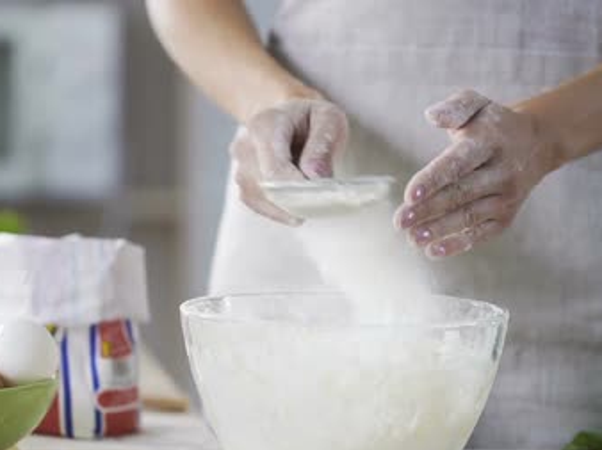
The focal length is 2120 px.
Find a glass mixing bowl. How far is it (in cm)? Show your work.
Pixel: (342, 390)
Opposite edges: (196, 383), (485, 397)
Span in the image = sqrt((485 - 196)**2 + (397 - 383)**2) = 289 px
Real span ~ 18.8 cm
Distance from the camera = focal length * real span / span in the image = 2120 * 18.8 / 289 = 137.9 cm
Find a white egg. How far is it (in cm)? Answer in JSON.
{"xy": [20, 353], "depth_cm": 147.6}
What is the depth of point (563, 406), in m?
1.780
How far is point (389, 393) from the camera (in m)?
1.369
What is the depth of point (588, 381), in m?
1.783
